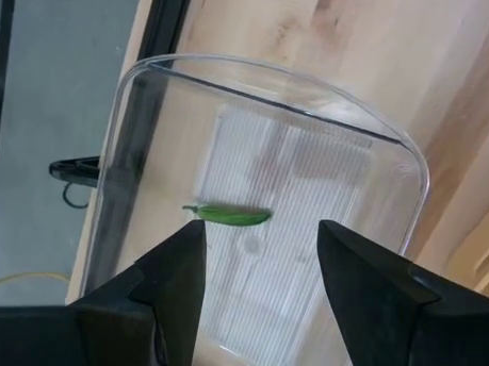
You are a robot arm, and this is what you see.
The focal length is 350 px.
The small green chilli sideways from the fingers: how far in m? Roughly is fine.
Answer:
left by 0.01
What's the along-axis gap between the gripper tips and the small green chilli in m? Roughly is fine. Digits only.
Answer:
0.15
